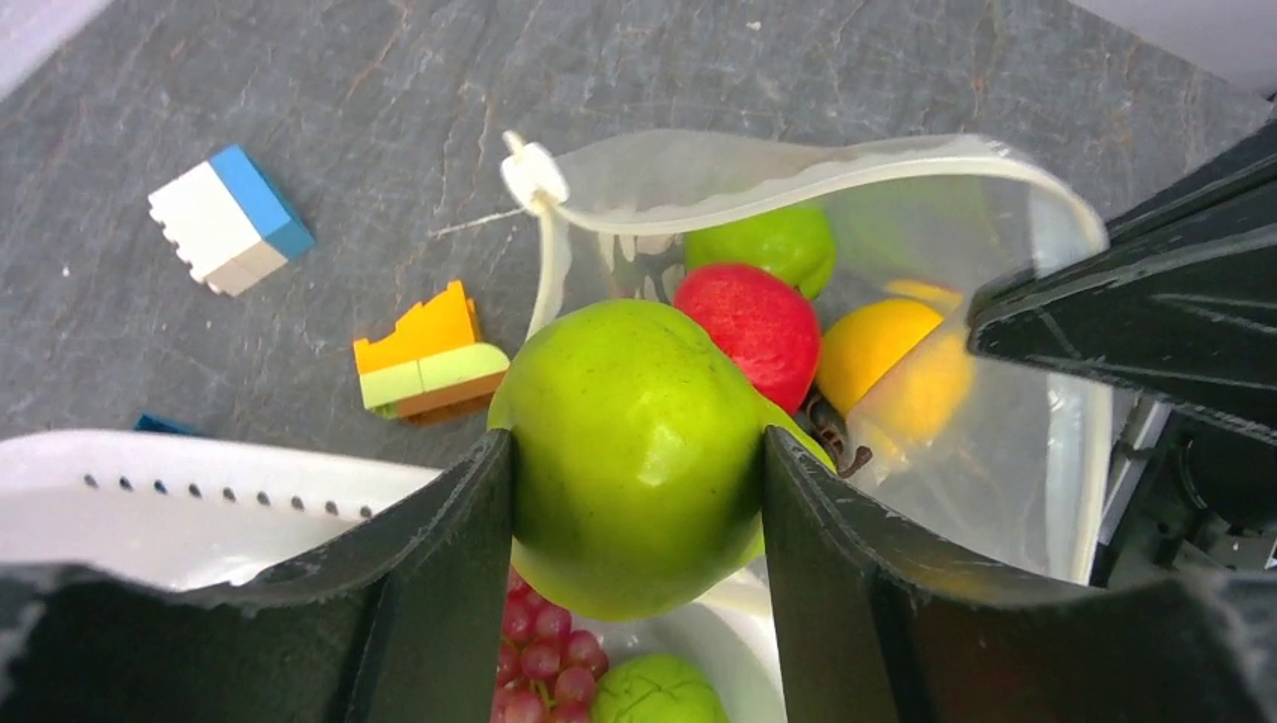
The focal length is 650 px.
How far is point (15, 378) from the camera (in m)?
0.372
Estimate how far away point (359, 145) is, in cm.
41.6
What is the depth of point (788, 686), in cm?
11.7
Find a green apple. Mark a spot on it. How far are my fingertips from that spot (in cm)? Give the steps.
Where the fingertips would meet: pixel (640, 445), depth ~ 14.9 cm
Green apple: pixel (631, 410), depth ~ 12.7 cm
Forward = object depth - fingertip depth = 12.7 - 14.9 = -2.2 cm
Right of the fingertips ~ -0.1 cm
Down from the fingertips ~ -0.9 cm
Distance = sqrt(forward**2 + right**2 + down**2) = sqrt((-2.2)**2 + (-0.1)**2 + (-0.9)**2) = 2.4 cm
